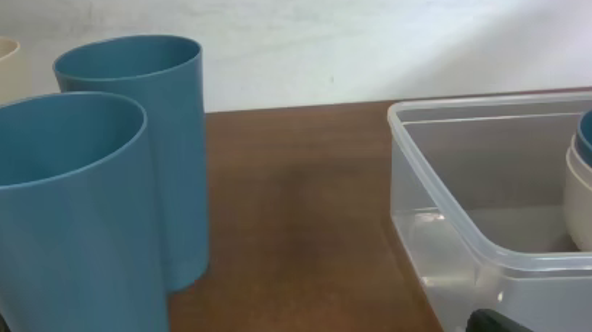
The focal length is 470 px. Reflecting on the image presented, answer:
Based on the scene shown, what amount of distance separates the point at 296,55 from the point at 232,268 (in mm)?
345

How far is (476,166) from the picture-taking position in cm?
40.7

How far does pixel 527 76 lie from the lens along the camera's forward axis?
675mm

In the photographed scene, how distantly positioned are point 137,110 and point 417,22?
48.8 cm

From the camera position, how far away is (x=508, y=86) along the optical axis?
679mm

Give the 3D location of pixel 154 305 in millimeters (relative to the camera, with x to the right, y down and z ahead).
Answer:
(-70, 69, 225)

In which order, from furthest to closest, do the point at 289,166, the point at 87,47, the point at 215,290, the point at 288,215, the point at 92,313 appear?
the point at 289,166, the point at 288,215, the point at 215,290, the point at 87,47, the point at 92,313

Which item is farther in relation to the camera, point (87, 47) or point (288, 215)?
point (288, 215)

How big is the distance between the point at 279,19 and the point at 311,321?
400mm

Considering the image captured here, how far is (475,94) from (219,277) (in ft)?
1.578

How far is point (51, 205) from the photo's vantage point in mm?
162

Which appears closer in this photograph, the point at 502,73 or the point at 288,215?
the point at 288,215

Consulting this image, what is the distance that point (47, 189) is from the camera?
0.159 metres

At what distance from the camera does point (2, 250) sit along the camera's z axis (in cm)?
16.7

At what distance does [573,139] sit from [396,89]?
322mm

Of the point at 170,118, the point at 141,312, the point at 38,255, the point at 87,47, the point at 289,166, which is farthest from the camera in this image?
the point at 289,166

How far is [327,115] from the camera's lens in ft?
1.994

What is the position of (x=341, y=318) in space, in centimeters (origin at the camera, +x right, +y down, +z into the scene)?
(3.0, 10.2, 32.0)

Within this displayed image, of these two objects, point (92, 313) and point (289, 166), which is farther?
point (289, 166)

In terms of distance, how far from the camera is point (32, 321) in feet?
0.619

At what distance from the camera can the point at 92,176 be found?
168 mm

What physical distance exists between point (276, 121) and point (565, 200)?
1.080 feet

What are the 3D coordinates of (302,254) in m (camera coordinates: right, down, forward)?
(0.004, 0.070, 0.376)
